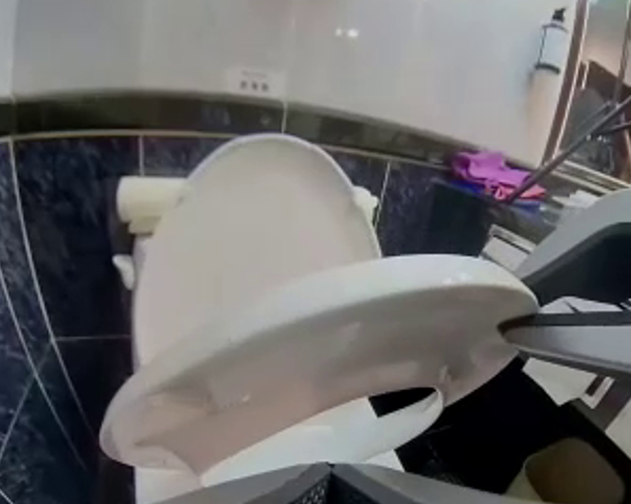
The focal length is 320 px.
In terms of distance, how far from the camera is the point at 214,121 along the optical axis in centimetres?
52.3

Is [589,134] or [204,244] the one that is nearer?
[204,244]

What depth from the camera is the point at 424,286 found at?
4.38 inches

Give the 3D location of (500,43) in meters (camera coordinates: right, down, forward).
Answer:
(0.404, -0.482, 0.607)

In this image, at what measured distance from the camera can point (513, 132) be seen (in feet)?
2.321

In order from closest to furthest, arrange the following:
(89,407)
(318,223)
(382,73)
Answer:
(318,223)
(382,73)
(89,407)

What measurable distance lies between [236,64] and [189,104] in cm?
10.0

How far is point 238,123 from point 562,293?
20.74 inches

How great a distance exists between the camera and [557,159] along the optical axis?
0.505 m

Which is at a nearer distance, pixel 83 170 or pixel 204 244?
pixel 204 244

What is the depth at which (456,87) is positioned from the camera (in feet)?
2.046

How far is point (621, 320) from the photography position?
107 millimetres

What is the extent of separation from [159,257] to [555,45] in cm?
91.1

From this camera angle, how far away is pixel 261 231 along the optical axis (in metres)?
0.411

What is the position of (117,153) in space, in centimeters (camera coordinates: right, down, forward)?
(-33.0, -17.3, 49.2)

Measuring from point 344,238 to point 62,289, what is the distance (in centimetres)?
55.0

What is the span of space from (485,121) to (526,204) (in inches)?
8.80

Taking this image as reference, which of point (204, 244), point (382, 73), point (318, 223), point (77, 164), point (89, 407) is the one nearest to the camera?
point (204, 244)

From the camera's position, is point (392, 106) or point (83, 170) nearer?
point (83, 170)

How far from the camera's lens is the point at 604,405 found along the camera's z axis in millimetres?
321

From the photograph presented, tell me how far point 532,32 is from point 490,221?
51.7 centimetres

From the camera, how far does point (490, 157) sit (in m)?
0.675

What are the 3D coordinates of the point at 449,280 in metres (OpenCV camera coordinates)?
(0.051, 0.010, 0.115)
